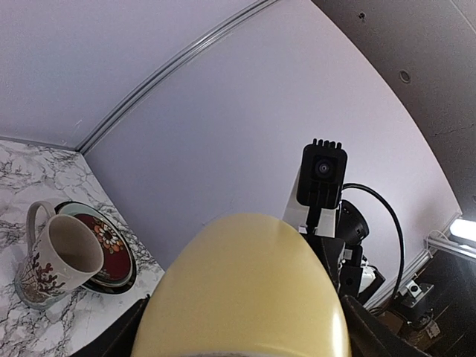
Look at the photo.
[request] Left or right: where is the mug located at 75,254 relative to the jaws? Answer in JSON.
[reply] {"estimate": "left"}
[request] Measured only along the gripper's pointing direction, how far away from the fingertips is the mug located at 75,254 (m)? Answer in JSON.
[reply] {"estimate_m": 0.172}
